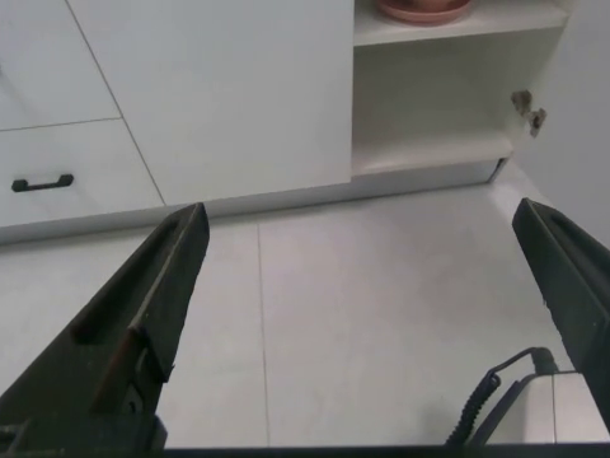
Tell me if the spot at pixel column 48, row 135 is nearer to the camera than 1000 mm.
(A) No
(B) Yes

B

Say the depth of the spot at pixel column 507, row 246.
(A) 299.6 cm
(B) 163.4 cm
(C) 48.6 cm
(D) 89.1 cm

D

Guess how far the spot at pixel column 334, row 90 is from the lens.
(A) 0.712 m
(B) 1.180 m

A

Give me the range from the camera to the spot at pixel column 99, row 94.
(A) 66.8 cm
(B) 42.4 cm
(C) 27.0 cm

A

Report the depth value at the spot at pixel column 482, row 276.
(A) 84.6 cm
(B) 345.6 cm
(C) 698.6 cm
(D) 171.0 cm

A

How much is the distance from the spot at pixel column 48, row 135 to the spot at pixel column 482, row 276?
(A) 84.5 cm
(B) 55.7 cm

A

